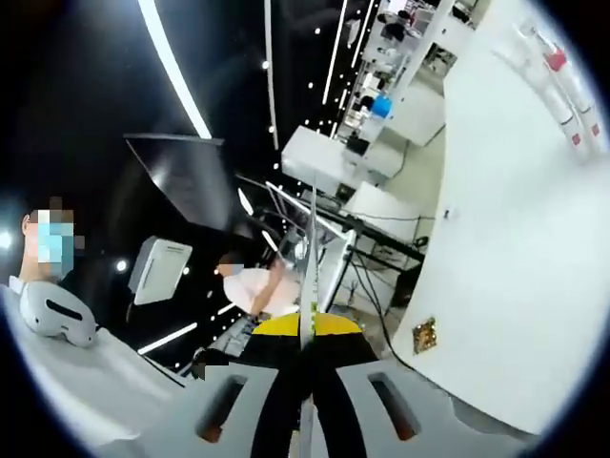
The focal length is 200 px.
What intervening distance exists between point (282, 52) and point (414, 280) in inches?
148.99

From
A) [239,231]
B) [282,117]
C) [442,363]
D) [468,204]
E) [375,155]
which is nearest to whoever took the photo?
[442,363]

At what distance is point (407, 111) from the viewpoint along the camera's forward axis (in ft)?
7.053

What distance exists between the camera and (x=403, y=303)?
1.486m

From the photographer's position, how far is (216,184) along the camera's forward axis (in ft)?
1.700

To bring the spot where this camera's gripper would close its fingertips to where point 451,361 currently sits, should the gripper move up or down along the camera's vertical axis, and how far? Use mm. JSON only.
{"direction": "down", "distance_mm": 146}

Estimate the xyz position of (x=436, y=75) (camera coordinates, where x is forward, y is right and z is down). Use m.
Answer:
(2.016, 2.045, -2.358)

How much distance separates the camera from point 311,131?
4735 mm

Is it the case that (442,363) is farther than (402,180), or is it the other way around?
(402,180)

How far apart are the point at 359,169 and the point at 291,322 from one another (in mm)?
4536

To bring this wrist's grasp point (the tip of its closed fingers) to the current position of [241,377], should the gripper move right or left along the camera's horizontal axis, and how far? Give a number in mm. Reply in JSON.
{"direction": "left", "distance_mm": 33}

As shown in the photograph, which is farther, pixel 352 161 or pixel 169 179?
pixel 352 161

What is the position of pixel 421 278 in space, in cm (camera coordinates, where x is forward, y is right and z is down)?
(39.8, 26.4, 12.1)

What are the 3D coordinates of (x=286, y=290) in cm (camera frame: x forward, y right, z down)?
(119.1, -12.3, 40.1)

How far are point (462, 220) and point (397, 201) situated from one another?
1.773 m

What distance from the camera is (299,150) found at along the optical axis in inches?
184.87

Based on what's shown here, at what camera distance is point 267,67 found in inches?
90.28

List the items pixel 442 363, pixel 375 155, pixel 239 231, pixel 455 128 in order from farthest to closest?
pixel 375 155 → pixel 239 231 → pixel 455 128 → pixel 442 363

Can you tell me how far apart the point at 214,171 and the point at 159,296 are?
2756 millimetres

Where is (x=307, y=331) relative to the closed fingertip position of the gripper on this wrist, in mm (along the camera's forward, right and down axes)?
(-44, -11, -7)

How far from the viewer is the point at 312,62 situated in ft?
11.218

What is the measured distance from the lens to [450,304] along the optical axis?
265mm

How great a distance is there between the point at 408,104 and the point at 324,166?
2701 millimetres

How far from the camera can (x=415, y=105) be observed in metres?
2.009

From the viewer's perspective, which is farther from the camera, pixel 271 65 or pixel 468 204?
pixel 271 65

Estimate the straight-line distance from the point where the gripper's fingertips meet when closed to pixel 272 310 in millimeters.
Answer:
1188

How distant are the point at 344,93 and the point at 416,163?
150.99 inches
